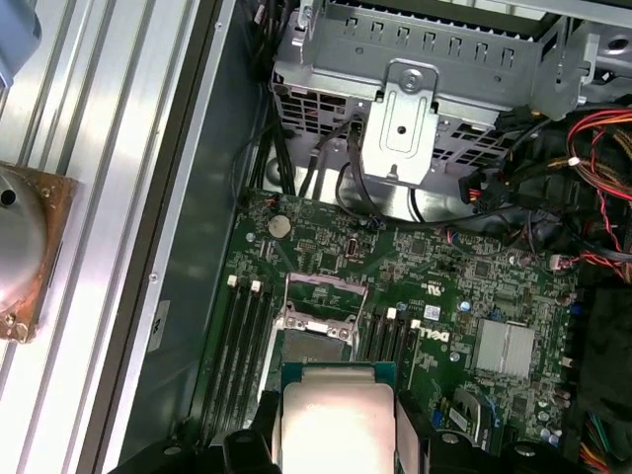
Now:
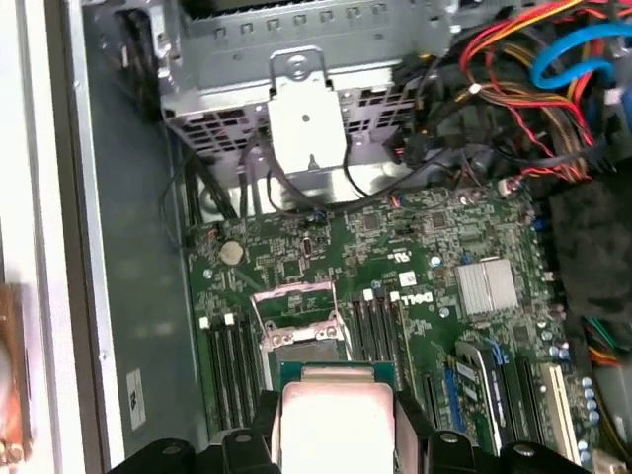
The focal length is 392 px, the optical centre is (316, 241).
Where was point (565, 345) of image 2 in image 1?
[558, 432]
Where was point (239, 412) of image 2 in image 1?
[232, 373]
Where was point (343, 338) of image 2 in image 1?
[351, 343]
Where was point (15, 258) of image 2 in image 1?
[82, 157]
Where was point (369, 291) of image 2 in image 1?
[393, 311]
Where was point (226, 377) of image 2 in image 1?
[232, 337]
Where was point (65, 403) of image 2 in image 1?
[78, 304]
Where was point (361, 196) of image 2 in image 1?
[417, 219]
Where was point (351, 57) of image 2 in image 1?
[464, 89]
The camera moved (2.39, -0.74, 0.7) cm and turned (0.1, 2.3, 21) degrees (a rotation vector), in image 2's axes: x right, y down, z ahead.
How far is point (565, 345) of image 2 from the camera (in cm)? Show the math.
Same point in image 1: (558, 432)
Lens distortion: small
With the camera's turn undone = (558, 432) rotated by (-0.1, -2.3, -21) degrees = (588, 334)
Parallax in x = 588 - 565 = 23 px
Pixels from centre = 588 - 316 = 272 px
Depth = (focal length * move right - pixels from centre * move ahead) / parallax = (392 * 2.39 - 272 * 0.7) / 23 = (936.88 - 190.4) / 23 = 746.48 / 23 = 32.5 cm
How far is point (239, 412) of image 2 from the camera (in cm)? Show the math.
Same point in image 1: (232, 373)
Lens distortion: small
With the camera's turn undone = (232, 373) rotated by (-0.1, -2.3, -21) degrees = (269, 399)
Parallax in x = 269 - 239 = 30 px
Pixels from centre = 269 - 316 = -47 px
Depth = (focal length * move right - pixels from centre * move ahead) / parallax = (392 * 2.39 - (-47) * 0.7) / 30 = (936.88 - (-32.9)) / 30 = 969.78 / 30 = 32.3 cm
